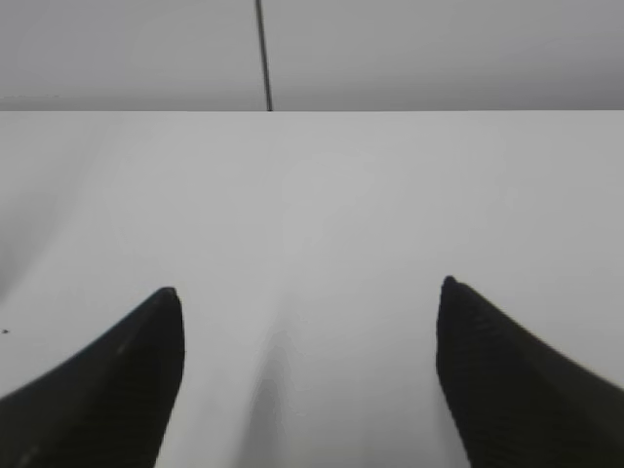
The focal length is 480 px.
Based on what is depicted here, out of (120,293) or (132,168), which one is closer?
(120,293)

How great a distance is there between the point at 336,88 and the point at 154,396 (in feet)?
0.982

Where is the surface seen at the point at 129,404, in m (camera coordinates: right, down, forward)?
(-0.034, 0.034, 0.088)

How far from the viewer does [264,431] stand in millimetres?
161

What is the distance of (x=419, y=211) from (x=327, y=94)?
158mm

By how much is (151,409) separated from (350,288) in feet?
0.391

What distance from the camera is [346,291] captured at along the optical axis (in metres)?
0.206

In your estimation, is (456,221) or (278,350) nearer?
(278,350)

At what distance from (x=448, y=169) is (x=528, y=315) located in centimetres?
10.5

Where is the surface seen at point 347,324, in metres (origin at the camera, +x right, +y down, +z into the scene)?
(0.014, 0.043, 0.192)

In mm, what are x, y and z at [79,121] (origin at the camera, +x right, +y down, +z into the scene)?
(-173, -70, 357)

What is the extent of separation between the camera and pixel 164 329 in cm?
10.5

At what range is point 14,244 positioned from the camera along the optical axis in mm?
249

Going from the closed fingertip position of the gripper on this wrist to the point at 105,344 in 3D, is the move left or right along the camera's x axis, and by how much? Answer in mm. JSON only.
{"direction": "left", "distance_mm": 38}

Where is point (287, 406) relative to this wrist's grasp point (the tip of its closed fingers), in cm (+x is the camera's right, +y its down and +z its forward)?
(-0.8, 4.1, 4.6)

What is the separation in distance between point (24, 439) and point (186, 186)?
22.2 centimetres

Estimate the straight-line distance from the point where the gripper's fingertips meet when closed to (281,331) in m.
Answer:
0.075

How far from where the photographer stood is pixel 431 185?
0.858ft

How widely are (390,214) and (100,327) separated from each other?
0.144 metres

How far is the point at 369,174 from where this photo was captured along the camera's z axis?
274mm

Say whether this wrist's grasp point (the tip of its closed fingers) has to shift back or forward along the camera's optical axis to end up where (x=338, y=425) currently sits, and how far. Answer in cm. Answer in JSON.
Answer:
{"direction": "forward", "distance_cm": 3.9}

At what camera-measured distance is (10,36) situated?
0.351 meters

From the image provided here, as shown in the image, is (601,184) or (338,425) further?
(601,184)

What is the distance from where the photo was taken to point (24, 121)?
363mm

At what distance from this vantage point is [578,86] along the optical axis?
34.5 cm

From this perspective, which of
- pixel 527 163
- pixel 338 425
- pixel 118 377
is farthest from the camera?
pixel 527 163

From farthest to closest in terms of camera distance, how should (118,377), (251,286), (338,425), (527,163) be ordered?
(527,163)
(251,286)
(338,425)
(118,377)
